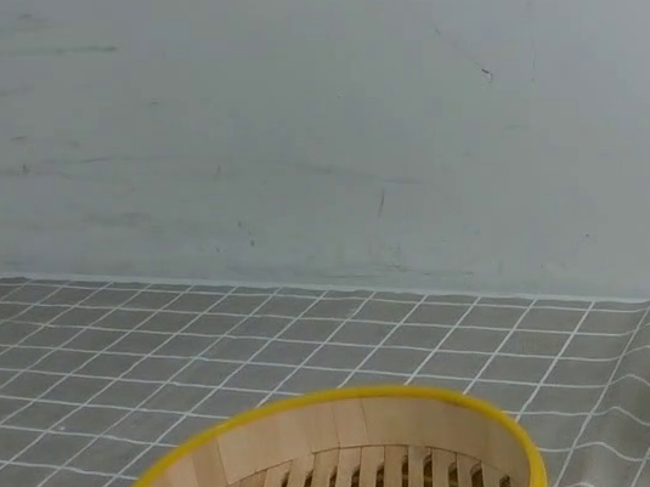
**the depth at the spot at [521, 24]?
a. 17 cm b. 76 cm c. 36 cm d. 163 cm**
b

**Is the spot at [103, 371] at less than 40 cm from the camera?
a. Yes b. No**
b

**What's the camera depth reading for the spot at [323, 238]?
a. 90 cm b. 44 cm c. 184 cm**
a

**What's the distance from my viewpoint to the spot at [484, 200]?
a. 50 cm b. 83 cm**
b

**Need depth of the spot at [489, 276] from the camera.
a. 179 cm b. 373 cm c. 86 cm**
c

